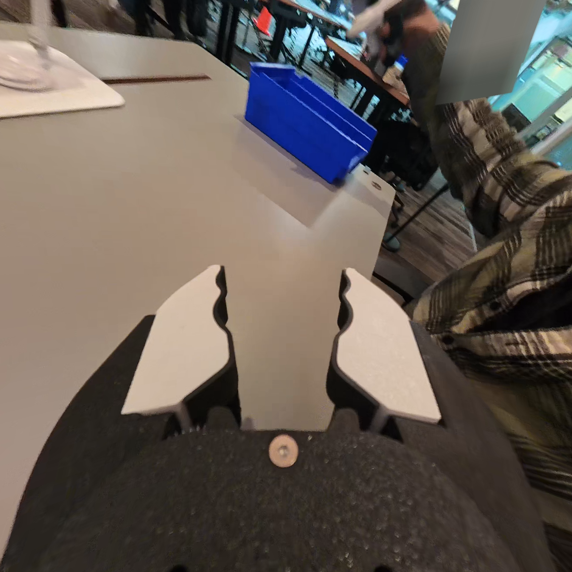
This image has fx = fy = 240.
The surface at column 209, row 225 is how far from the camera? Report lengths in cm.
The range from the camera to the surface at column 209, row 225 is 34.3 cm.
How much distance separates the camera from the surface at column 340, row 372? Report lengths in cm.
Along the camera's viewing axis, the surface at column 340, row 372 is 7.1 cm out.
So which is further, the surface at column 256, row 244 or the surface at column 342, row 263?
Checking the surface at column 256, row 244 against the surface at column 342, row 263, the farther from the camera turns out to be the surface at column 342, row 263.
